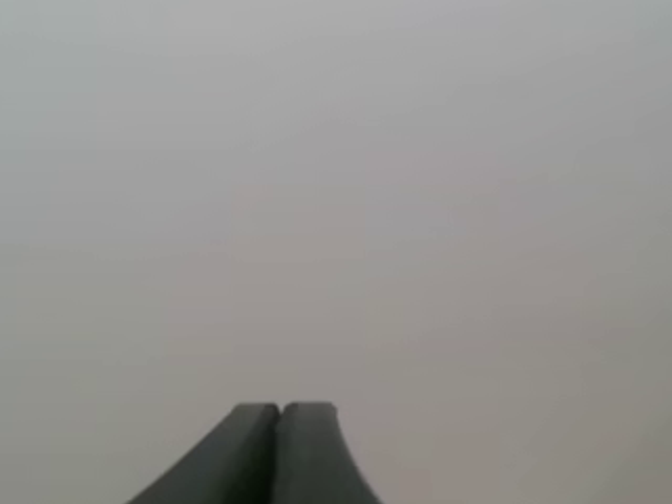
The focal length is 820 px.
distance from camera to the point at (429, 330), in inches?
Depth: 19.0 inches.
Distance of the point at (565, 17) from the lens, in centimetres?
About 44.9 centimetres from the camera.
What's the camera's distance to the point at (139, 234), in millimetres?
The camera is 488 millimetres from the point at (139, 234).
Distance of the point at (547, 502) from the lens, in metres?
Around 0.494 metres.
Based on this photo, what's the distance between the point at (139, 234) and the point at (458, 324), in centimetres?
Looks like 19.5 centimetres.
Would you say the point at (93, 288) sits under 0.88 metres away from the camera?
yes
